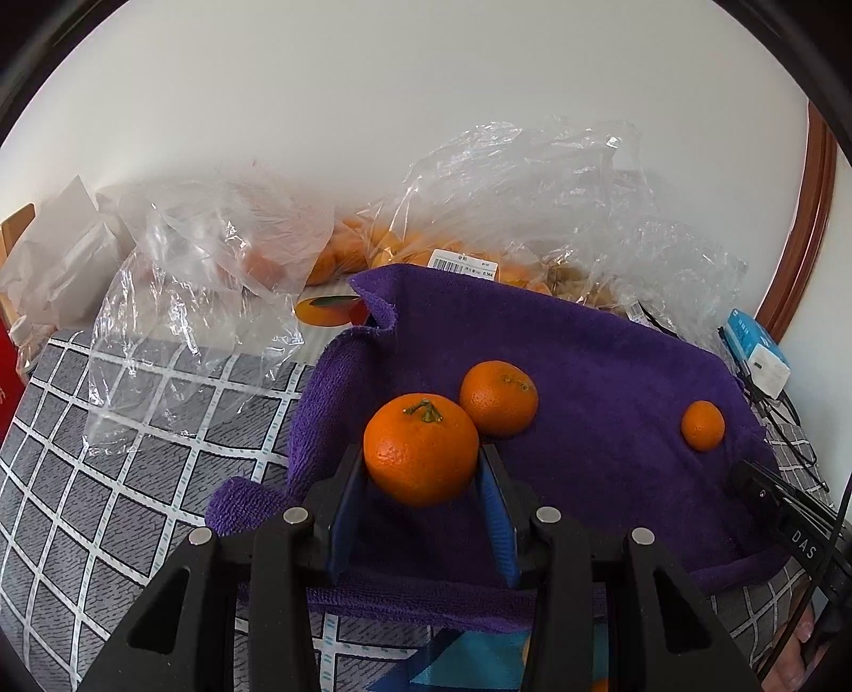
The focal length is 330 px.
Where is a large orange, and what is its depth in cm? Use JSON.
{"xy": [421, 443], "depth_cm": 10.0}
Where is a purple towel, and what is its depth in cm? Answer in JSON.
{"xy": [605, 452], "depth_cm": 16.8}
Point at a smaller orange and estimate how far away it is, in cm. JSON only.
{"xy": [693, 423], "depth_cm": 17.4}
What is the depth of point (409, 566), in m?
0.113
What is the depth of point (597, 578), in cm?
6.1
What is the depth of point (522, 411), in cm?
15.7
